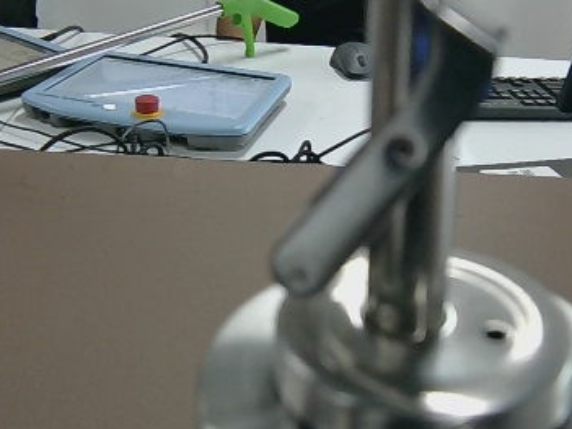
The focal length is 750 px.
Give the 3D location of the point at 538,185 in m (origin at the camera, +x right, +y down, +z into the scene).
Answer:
(0.215, -0.025, 0.632)

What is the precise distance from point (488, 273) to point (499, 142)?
32.94 inches

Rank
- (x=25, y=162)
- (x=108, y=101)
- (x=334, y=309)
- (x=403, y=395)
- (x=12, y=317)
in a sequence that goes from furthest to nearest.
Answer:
(x=108, y=101) > (x=25, y=162) > (x=12, y=317) > (x=334, y=309) > (x=403, y=395)

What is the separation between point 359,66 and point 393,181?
1043mm

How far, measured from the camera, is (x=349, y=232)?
0.145 m

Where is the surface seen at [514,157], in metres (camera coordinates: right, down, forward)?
(0.286, -0.072, 0.932)

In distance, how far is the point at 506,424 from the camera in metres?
0.138

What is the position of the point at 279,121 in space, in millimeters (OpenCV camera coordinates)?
(-8, -122, 985)

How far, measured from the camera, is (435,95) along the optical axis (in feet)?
0.451

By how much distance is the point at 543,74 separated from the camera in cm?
120.5

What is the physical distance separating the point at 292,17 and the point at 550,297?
1.123 metres

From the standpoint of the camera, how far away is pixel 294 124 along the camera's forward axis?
0.978m

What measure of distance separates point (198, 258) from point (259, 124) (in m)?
0.441

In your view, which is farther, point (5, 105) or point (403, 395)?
point (5, 105)

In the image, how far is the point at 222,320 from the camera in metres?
0.457

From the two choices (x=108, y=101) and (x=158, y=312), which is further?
(x=108, y=101)

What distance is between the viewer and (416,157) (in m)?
0.141

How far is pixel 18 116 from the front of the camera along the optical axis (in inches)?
37.08

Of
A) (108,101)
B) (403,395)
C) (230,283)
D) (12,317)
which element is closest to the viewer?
(403,395)

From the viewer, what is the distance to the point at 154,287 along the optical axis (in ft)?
1.579

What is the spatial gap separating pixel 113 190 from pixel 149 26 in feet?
2.002

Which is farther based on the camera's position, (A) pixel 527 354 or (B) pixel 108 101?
(B) pixel 108 101

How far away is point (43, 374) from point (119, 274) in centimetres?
9.7
